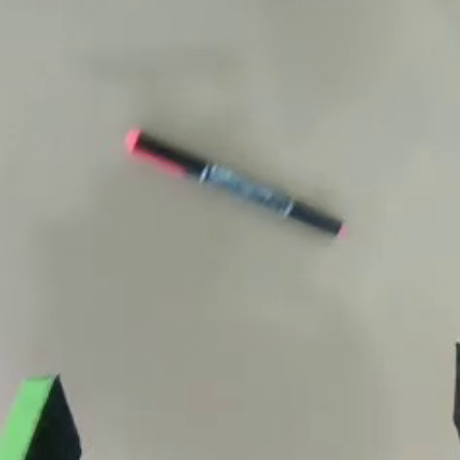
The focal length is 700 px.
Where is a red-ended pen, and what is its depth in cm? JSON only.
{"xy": [173, 160], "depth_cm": 39.8}
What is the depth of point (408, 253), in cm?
41.5
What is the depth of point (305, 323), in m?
0.41
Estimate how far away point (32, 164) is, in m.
0.40
